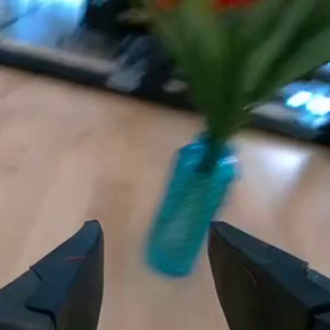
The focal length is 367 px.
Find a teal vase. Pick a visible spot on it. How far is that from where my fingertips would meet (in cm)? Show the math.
Where the fingertips would meet: pixel (157, 245), depth ≈ 11.0 cm
Teal vase: pixel (188, 218), depth ≈ 31.9 cm
Forward = object depth - fingertip depth = 31.9 - 11.0 = 20.9 cm
Right of the fingertips ≈ 4.7 cm
Down from the fingertips ≈ 1.4 cm
Straight-line distance = √(forward² + right² + down²) = √(20.9² + 4.7² + 1.4²) = 21.5 cm
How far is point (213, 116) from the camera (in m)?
0.278
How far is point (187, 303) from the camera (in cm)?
32.5
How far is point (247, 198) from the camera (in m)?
0.497
